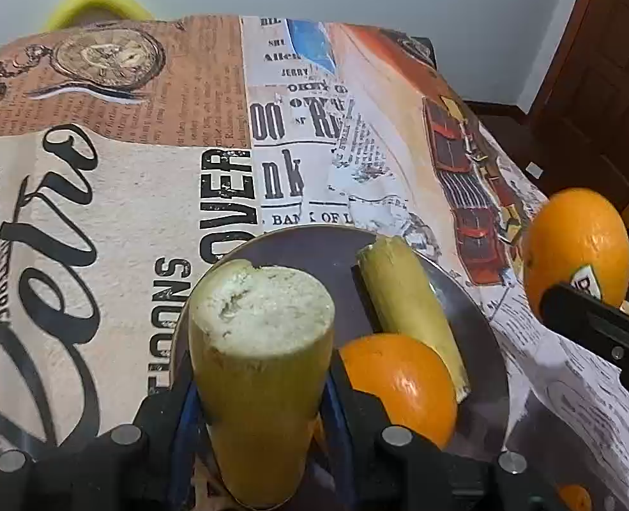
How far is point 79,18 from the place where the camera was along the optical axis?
81.4cm

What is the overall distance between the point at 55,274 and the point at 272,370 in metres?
0.197

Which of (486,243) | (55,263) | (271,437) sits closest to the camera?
(271,437)

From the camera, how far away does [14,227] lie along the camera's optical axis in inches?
8.12

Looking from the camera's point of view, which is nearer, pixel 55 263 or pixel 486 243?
pixel 55 263

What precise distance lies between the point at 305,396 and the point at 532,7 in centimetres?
213.7

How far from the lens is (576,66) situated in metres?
1.513

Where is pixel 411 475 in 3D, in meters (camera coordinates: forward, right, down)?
(0.066, 0.020, 0.042)

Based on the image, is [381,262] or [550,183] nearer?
[381,262]

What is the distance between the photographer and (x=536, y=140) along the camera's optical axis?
1.904 metres

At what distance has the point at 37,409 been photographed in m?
0.155

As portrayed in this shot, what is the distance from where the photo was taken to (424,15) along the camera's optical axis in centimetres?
130.4

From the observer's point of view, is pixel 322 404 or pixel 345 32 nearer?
pixel 322 404

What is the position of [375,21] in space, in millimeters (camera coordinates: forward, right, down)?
(1263, 252, -861)

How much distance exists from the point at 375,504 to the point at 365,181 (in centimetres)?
28.9

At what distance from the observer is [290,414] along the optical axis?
0.087 meters

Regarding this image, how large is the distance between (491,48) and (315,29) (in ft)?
5.090

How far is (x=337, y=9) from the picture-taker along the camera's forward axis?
1.173 m

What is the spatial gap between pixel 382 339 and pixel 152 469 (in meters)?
0.118

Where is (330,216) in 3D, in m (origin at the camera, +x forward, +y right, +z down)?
(0.296, 0.012, -0.030)

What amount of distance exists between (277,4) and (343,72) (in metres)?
0.906

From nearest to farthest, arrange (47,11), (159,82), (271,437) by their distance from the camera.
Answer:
(271,437) < (159,82) < (47,11)

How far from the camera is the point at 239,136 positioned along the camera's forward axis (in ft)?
1.101
